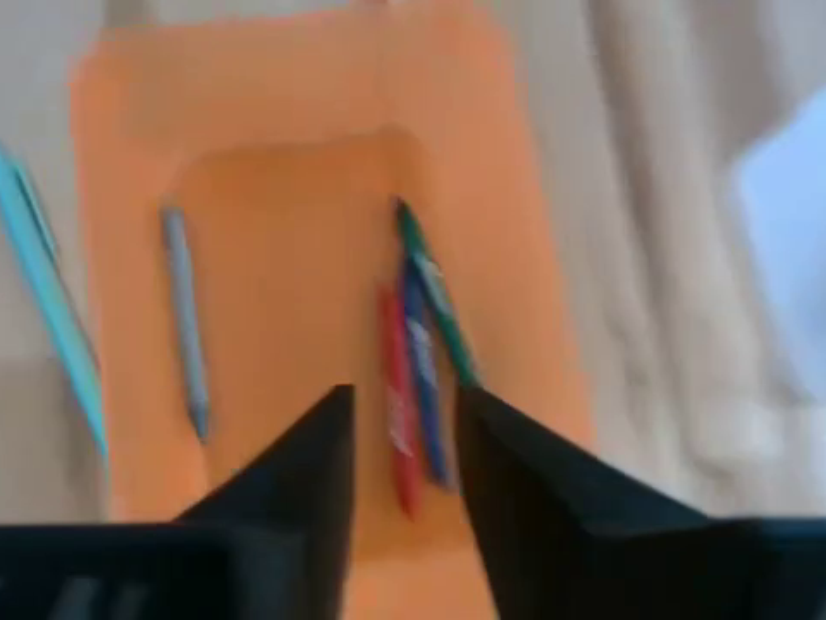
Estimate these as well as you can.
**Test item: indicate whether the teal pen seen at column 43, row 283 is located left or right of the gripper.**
Left for the teal pen seen at column 43, row 283.

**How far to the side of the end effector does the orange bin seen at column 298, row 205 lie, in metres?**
Close to 0.035 metres to the left.

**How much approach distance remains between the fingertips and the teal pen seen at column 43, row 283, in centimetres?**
The teal pen seen at column 43, row 283 is 10.0 centimetres ahead.

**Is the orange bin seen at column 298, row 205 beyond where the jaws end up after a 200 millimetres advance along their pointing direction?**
no

